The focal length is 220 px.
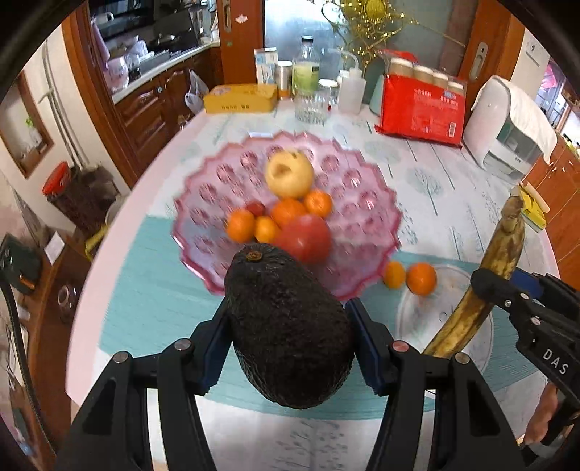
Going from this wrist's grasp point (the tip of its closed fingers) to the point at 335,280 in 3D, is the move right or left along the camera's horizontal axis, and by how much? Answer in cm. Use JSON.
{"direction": "right", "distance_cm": 4.8}

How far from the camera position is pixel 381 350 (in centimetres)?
7.2

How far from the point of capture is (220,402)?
197 mm

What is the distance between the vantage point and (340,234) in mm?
294

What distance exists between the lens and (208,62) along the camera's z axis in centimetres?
138.2

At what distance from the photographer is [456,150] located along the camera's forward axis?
47.3 cm

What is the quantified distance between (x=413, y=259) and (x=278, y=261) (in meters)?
0.269

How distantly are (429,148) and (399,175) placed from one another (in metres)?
0.204

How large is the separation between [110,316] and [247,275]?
11.49 inches

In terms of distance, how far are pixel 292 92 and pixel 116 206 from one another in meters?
1.225

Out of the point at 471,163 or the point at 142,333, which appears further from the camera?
the point at 471,163

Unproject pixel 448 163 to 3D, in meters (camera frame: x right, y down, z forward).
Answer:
(0.406, -0.209, 0.431)

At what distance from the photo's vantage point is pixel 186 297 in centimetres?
25.8

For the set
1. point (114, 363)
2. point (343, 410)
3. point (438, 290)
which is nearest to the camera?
point (114, 363)

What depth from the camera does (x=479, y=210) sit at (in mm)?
357

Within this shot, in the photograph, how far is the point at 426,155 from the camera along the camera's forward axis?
43.6 cm

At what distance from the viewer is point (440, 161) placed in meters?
0.430

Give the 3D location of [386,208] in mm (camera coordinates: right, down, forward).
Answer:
(123, -46, 259)

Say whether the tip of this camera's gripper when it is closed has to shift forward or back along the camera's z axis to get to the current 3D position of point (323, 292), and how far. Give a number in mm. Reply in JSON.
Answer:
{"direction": "back", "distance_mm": 35}

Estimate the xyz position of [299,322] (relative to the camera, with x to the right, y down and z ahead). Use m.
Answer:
(0.004, 0.029, 0.080)

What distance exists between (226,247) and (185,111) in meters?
1.674

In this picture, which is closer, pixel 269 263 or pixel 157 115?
pixel 269 263

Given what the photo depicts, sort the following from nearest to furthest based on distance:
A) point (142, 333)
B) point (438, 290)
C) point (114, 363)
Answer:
point (114, 363), point (142, 333), point (438, 290)

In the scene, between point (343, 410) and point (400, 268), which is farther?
point (400, 268)

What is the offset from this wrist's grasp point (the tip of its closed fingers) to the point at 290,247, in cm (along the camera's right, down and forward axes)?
(0.2, -3.3, 9.0)

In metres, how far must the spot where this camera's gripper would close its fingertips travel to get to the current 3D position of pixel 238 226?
0.153

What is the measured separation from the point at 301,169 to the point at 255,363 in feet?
0.823
